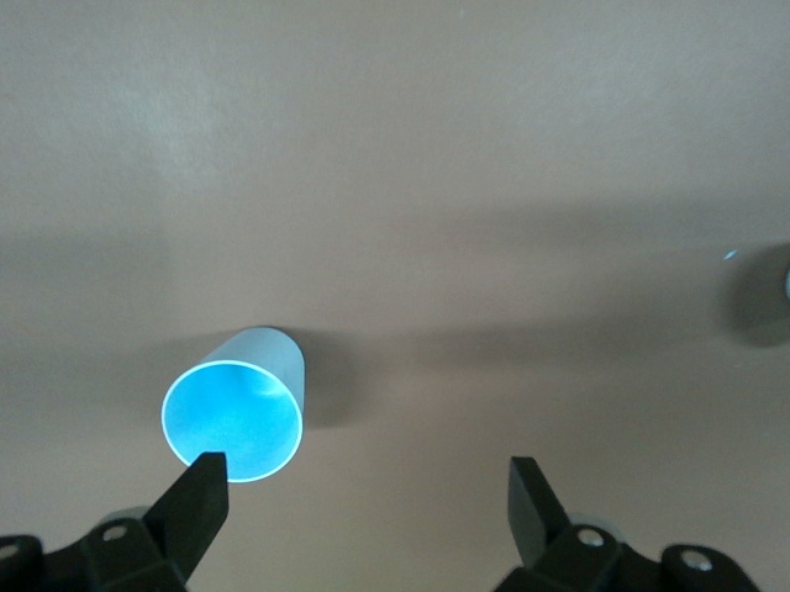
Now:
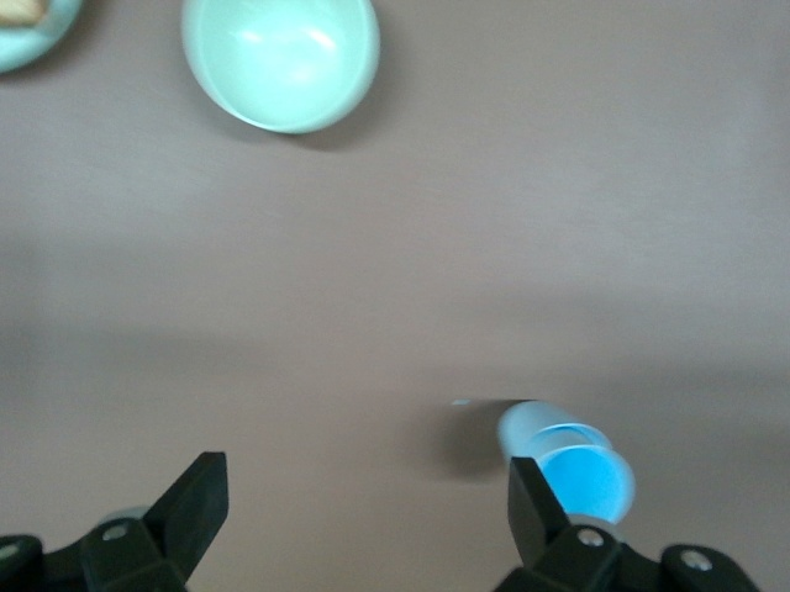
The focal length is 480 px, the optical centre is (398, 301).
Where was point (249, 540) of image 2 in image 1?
[464, 468]
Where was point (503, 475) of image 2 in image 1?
[781, 345]
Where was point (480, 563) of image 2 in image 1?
[749, 458]
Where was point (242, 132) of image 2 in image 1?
out of view
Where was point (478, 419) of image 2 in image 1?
[751, 276]
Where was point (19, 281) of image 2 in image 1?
[126, 172]
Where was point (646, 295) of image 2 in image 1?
out of view
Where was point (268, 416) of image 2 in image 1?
[476, 309]
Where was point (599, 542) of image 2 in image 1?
on the gripper
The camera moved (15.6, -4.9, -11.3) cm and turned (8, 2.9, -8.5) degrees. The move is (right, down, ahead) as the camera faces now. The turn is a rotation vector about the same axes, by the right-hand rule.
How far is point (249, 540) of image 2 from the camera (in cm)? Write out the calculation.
Match in image 1: (464, 468)
Lens distortion: small
With the camera's turn undone = (464, 468) rotated by (-8, -2.9, 8.5) degrees = (411, 553)
Disparity in x = 411 - 249 = 162 px
Pixels from centre = 411 - 398 = 13 px
Depth = (focal length * move right - pixels from centre * move ahead) / disparity = (480 * 15.6 - 13 * (-11.3)) / 162 = (7488 - (-146.9)) / 162 = 7634.9 / 162 = 47.1 cm
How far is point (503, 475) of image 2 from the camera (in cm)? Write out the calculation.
Match in image 1: (781, 345)
Lens distortion: small
With the camera's turn undone = (781, 345) rotated by (-8, -2.9, 8.5) degrees = (738, 465)
Disparity in x = 738 - 503 = 235 px
Pixels from centre = 738 - 398 = 340 px
Depth = (focal length * move right - pixels from centre * move ahead) / disparity = (480 * 15.6 - 340 * (-11.3)) / 235 = (7488 - (-3842)) / 235 = 11330 / 235 = 48.2 cm
